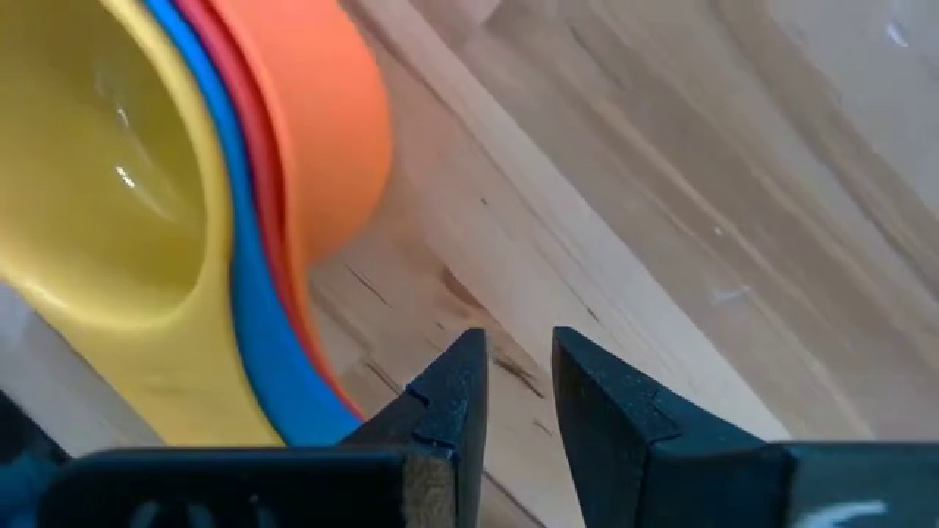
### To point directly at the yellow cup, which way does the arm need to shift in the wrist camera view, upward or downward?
up

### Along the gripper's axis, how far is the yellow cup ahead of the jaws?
0.6 inches

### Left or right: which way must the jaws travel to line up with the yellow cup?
left

